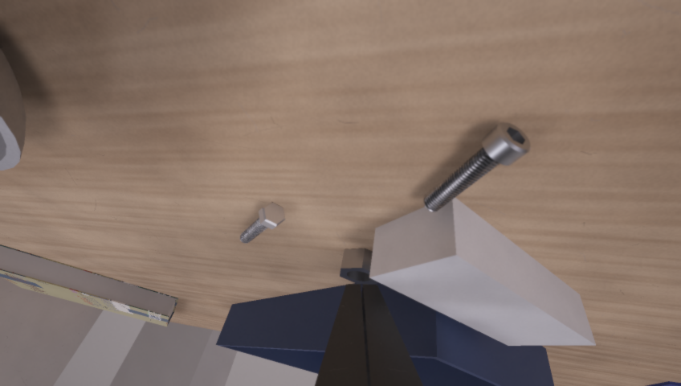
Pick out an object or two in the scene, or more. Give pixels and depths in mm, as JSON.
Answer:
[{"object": "bolt", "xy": [267, 219], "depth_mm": 111}, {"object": "book", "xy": [84, 286], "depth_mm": 285}, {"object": "tray", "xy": [413, 323], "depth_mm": 131}, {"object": "nut", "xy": [356, 263], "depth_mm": 130}, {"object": "block", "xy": [477, 278], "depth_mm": 88}]

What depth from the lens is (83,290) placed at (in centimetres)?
28.3

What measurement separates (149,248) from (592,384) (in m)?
0.43

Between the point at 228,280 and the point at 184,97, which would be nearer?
the point at 184,97

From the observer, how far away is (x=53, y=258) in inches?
10.84

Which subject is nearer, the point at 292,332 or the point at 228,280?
the point at 292,332

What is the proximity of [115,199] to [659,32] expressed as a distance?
19.7 cm

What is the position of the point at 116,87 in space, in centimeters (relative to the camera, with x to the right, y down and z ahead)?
(-6.5, -3.1, 8.1)

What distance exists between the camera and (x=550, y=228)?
9.6 cm

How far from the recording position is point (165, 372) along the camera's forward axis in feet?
6.36

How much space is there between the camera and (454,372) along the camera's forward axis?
244mm

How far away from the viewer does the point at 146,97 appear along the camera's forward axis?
82 millimetres

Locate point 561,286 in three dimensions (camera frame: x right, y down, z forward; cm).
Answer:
(9.6, 4.1, 12.1)

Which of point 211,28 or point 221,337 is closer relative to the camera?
point 211,28

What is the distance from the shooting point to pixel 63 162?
0.400ft

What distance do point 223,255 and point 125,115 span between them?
4.31 inches

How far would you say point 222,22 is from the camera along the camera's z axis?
6.1cm

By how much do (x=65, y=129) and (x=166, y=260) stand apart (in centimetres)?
13.4
